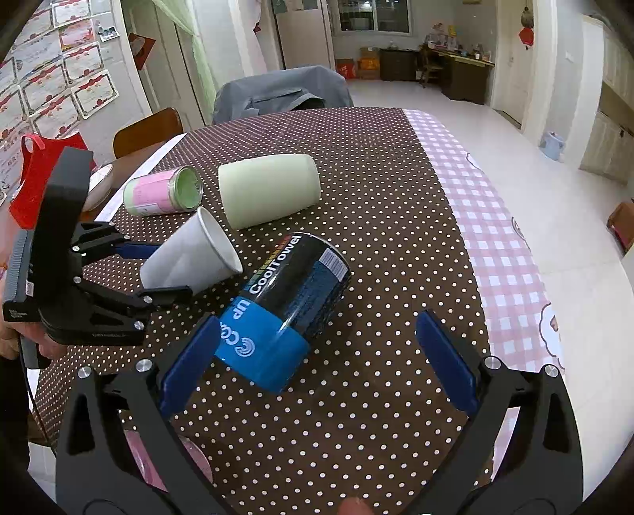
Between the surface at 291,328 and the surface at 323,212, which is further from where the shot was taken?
The surface at 323,212.
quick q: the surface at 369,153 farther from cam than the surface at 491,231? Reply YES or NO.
YES.
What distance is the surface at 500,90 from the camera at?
About 224.4 cm.
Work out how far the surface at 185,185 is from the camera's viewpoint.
About 30.6 cm.
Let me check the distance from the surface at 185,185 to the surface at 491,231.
About 40.6 cm.
